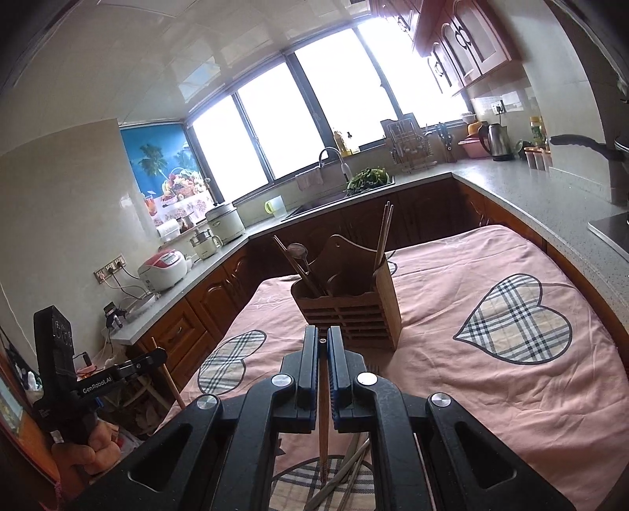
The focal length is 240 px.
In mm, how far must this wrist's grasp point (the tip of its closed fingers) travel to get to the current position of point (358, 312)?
228

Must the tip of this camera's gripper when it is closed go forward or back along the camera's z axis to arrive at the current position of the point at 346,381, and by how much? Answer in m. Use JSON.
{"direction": "back", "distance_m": 0.052}

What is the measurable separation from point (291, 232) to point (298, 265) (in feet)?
3.956

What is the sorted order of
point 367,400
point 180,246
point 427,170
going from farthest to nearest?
point 180,246, point 427,170, point 367,400

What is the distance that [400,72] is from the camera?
1.441 metres

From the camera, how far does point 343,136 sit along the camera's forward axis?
172.3cm

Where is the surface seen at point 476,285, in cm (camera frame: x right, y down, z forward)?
(30.1, 3.0, 39.4)

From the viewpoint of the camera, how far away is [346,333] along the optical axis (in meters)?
0.384

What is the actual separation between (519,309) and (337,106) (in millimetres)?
2082

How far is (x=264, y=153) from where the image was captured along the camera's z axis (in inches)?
83.43

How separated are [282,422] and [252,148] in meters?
2.478

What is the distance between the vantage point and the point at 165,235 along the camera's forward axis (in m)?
1.615

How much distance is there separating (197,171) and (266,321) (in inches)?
91.64

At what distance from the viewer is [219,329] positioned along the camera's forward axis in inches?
50.92

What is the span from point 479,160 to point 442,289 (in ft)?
4.157

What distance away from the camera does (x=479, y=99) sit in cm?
118.8

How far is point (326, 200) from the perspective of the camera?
1.784 m

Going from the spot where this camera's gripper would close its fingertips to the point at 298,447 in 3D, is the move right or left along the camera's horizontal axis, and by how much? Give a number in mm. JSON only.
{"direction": "left", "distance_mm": 29}

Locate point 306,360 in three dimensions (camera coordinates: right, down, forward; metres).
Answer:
(-0.005, 0.036, 0.091)

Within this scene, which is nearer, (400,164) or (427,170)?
(427,170)

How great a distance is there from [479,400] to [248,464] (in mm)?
292

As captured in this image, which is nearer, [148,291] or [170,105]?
[148,291]

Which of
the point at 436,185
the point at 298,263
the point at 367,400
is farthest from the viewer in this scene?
the point at 436,185

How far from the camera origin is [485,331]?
29.8 cm

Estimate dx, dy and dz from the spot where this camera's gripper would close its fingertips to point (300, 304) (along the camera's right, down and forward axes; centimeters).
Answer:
(-3.2, 2.0, 26.4)

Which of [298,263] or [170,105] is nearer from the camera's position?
[298,263]

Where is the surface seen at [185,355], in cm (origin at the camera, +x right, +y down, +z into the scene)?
(-68.0, 43.4, 104.1)
